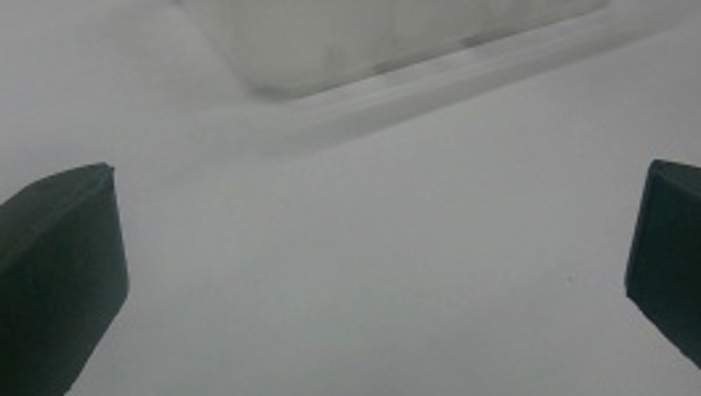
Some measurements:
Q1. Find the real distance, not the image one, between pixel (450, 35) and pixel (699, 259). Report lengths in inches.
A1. 7.8 in

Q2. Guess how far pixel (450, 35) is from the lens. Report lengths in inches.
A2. 10.2 in

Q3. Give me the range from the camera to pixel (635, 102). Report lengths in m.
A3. 0.254 m

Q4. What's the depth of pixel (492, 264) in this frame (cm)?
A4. 18.2 cm

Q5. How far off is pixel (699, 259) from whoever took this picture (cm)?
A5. 7.7 cm

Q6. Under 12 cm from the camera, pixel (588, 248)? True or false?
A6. false

